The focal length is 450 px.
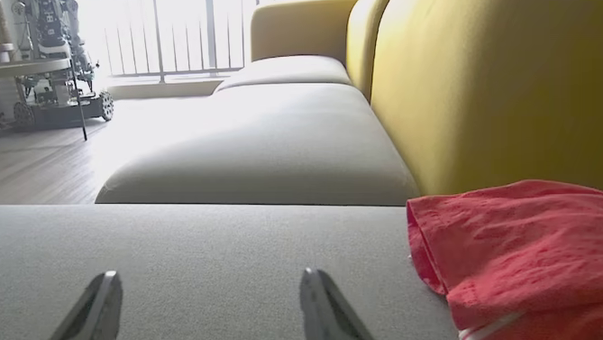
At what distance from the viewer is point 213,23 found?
4.175 metres

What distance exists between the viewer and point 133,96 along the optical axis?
4.061 meters

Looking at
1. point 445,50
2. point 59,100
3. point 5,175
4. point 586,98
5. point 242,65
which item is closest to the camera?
point 586,98

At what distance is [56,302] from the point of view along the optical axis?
1.067ft

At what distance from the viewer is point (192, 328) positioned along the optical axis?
0.303 meters

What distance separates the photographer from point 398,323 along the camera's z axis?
0.321 meters

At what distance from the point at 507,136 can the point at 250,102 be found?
31.91 inches

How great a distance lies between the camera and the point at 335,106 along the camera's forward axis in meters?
1.268

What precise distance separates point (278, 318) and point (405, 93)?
0.832 meters

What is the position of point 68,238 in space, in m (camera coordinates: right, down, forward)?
(-0.251, 0.071, 0.442)

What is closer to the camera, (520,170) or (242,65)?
(520,170)

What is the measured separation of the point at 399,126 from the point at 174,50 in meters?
3.569

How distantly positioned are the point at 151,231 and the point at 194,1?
13.315ft

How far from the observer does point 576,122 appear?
0.656m

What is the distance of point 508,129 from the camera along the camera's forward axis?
680 millimetres

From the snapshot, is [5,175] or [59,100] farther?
[59,100]

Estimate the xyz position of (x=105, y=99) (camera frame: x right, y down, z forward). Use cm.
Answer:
(-141.6, -52.9, 314.8)

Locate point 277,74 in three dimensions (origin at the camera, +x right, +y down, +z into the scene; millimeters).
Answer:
(-115, -412, 2064)

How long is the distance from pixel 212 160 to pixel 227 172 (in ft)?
0.163

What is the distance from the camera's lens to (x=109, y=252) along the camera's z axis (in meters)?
0.411

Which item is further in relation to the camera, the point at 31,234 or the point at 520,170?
the point at 520,170

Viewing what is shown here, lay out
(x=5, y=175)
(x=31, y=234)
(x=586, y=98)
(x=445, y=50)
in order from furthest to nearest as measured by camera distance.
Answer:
(x=5, y=175) > (x=445, y=50) > (x=586, y=98) > (x=31, y=234)

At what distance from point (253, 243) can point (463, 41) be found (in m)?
0.451
